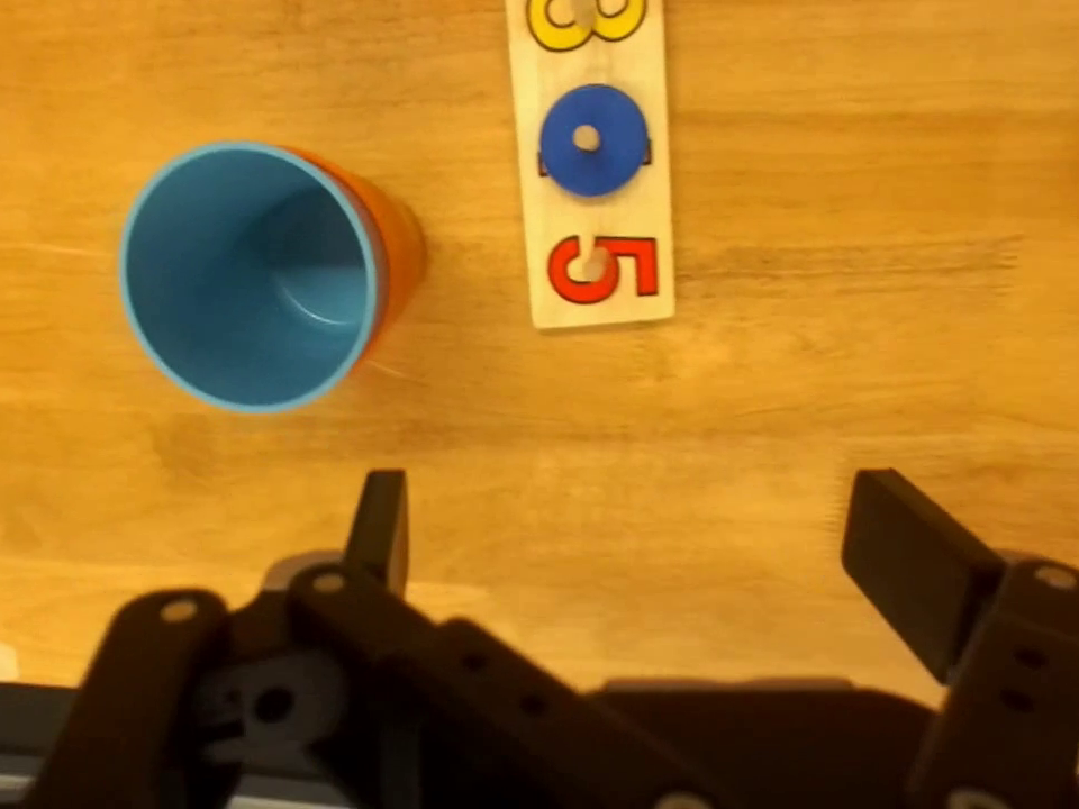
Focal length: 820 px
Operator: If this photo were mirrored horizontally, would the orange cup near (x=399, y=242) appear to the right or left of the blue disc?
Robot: right
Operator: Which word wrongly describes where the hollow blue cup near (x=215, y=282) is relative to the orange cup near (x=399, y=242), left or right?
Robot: right
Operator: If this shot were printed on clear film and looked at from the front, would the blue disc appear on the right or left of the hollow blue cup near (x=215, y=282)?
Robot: right
